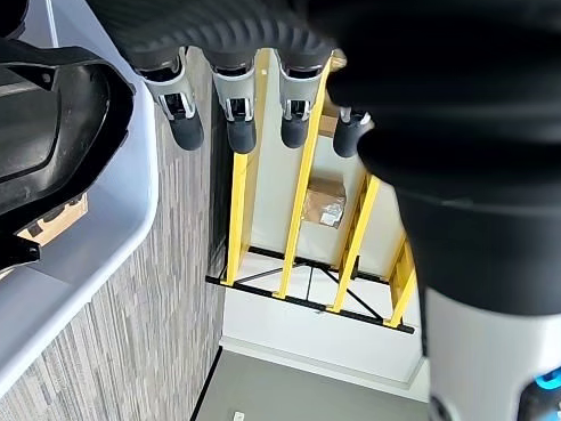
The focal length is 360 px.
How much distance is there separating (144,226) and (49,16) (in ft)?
0.664

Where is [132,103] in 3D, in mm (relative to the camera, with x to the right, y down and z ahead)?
(-130, -94, 311)

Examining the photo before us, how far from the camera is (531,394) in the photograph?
0.202 ft

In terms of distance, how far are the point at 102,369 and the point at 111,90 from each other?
1177mm

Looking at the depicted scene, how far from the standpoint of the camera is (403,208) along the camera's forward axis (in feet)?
0.216

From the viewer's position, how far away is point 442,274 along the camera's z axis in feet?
0.207

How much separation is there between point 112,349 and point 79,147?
1.129 metres

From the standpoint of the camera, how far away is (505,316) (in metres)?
0.059

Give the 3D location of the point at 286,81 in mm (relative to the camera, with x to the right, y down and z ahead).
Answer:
(3, -52, 147)

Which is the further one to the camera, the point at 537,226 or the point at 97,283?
the point at 97,283

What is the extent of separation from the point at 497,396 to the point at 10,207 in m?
0.300

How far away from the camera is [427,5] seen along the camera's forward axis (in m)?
0.050

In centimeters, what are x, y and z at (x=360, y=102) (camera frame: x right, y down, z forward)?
(1.4, -1.9, 6.3)

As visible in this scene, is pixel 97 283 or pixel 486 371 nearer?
pixel 486 371

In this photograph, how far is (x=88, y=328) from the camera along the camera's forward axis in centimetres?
103.9

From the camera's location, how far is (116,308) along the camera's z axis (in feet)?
3.823

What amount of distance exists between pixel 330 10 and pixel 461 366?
66mm

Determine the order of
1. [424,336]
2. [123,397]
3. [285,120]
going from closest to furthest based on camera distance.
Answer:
[424,336], [285,120], [123,397]

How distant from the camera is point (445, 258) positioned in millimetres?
61

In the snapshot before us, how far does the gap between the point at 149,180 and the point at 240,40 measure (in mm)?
302

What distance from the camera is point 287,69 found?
140 mm

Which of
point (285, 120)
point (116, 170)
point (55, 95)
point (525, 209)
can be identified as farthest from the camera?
point (116, 170)

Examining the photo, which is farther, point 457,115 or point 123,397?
point 123,397
